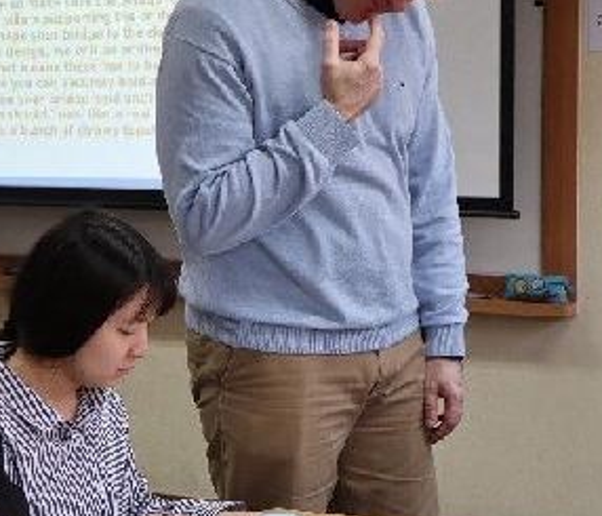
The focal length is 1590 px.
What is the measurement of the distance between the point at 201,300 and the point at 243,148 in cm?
29

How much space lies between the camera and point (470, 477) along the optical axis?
4.50 meters

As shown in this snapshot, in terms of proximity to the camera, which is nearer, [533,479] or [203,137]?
[203,137]

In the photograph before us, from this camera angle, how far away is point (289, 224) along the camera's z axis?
98.1 inches

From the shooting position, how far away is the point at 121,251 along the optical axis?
224 cm

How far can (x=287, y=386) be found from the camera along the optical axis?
2.48 meters

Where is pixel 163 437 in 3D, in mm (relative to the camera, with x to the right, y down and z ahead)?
(-428, 555, 4919)

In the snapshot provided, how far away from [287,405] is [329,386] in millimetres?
75

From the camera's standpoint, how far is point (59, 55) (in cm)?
480

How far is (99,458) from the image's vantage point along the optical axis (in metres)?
2.28

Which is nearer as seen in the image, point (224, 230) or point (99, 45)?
point (224, 230)

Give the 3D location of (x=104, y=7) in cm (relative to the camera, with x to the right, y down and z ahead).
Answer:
(-57, -73, 473)

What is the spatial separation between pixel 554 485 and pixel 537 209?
0.78m

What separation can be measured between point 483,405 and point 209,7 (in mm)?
2262

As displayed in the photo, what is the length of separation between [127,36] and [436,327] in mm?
2247

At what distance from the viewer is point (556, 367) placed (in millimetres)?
4349

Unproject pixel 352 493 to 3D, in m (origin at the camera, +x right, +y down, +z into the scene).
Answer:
(0.09, 0.39, 2.64)

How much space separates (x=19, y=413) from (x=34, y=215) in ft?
9.40

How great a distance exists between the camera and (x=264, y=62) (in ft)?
8.00

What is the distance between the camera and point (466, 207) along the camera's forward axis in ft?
14.1

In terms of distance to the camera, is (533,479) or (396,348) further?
(533,479)
